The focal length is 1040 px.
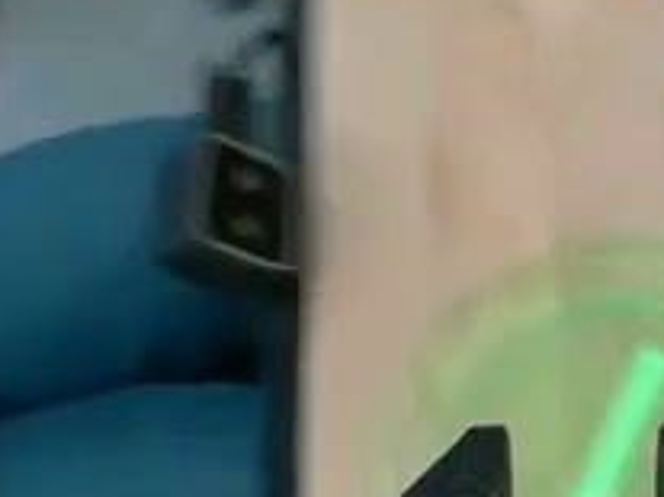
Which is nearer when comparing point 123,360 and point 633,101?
point 633,101

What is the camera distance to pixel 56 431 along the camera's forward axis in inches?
25.37

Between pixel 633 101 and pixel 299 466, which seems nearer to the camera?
pixel 633 101

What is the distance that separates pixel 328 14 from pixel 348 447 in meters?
0.181

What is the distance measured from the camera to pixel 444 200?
1.163ft

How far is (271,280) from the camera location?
376 mm

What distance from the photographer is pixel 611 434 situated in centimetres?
28.2

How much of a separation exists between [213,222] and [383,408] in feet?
0.279

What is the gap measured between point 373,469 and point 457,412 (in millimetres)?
36

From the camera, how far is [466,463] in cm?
9.5

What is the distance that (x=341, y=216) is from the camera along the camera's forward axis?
1.267ft

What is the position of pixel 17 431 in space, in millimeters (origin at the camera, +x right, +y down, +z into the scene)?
(-188, 112, 671)

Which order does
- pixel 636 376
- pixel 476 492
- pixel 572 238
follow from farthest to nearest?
pixel 572 238
pixel 636 376
pixel 476 492

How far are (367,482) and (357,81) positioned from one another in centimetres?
15.5

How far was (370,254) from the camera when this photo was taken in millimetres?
370

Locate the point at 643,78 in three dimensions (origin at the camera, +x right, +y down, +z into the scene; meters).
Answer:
(0.097, -0.053, 0.317)

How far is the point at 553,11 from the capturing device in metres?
0.351

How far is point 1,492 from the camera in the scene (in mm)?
625

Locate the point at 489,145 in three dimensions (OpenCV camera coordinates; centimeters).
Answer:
(5.4, -3.5, 35.0)

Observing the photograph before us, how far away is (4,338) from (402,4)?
40.4 cm

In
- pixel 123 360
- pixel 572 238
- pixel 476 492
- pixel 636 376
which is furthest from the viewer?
pixel 123 360

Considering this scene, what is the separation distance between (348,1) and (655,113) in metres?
0.158

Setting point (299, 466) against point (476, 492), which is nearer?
point (476, 492)
